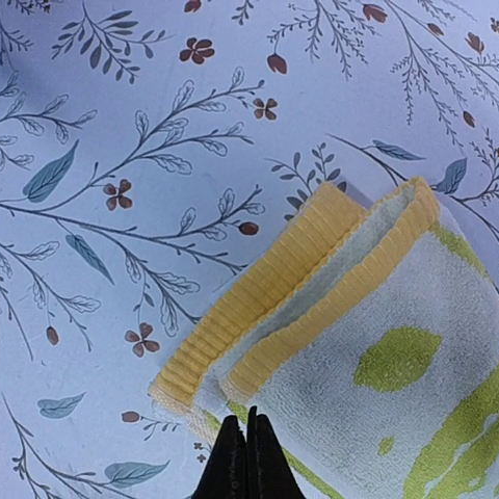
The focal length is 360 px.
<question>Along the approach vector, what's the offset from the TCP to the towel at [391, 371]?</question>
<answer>~3.4 centimetres</answer>
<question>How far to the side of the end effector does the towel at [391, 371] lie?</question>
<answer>6.0 centimetres to the right</answer>
